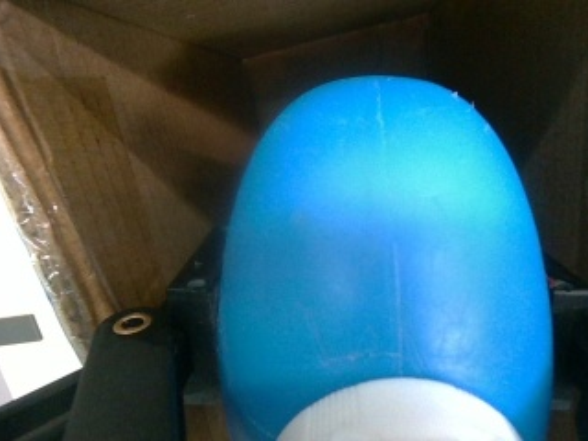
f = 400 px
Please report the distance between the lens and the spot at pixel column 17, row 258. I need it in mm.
281 millimetres
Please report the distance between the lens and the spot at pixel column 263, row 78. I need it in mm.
204 millimetres
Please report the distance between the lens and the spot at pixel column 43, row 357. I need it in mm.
304 millimetres
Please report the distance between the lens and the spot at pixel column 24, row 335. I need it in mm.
299 millimetres
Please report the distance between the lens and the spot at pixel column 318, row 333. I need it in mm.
60 millimetres
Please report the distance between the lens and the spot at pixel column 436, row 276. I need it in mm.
59 millimetres
